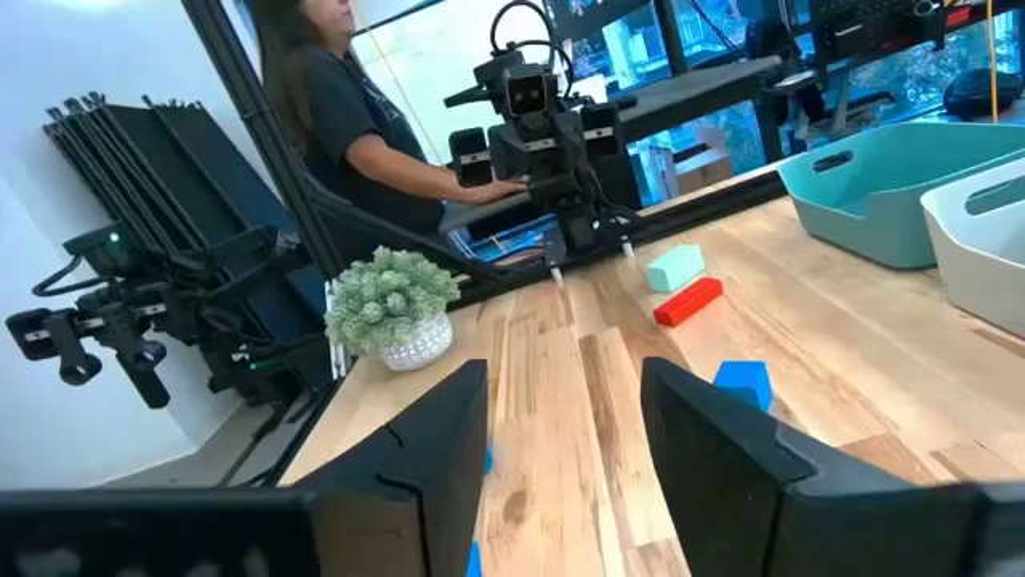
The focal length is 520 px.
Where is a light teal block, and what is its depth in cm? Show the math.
Pixel: (678, 266)
Endpoints: (650, 286), (702, 252)
Span in pixels = sqrt((702 - 650)**2 + (286 - 252)**2) = 62 px
Actual span ~ 6.8 cm
Distance from the camera = focal length * actual span / span in pixels = 520 * 6.8 / 62 = 57.0 cm
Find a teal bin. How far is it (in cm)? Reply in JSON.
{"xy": [859, 181], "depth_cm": 58.9}
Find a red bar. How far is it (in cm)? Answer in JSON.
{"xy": [702, 290], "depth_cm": 52.1}
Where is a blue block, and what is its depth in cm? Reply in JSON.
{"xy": [742, 377], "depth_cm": 35.0}
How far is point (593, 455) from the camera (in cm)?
37.4
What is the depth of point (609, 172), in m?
1.108
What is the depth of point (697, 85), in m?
1.151
